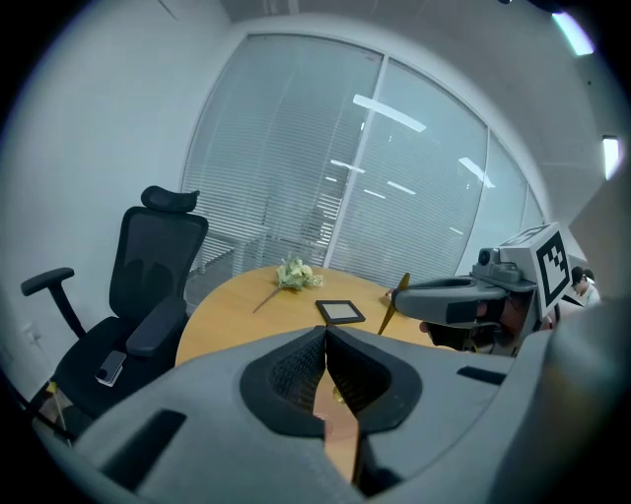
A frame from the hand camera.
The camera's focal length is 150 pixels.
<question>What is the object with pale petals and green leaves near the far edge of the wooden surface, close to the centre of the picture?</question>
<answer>It is a small bunch of flowers.</answer>
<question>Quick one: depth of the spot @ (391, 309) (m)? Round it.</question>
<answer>0.14 m.</answer>
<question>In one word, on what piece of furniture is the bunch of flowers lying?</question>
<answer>Table</answer>
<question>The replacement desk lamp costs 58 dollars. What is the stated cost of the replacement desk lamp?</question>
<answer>The stated cost of the replacement desk lamp is 58 dollars.</answer>
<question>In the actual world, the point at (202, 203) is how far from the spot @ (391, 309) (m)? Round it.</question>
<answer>1.11 m.</answer>
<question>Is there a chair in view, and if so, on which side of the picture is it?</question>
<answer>Yes, there is a chair on the left side of the picture.</answer>
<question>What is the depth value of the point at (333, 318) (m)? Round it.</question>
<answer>0.45 m.</answer>
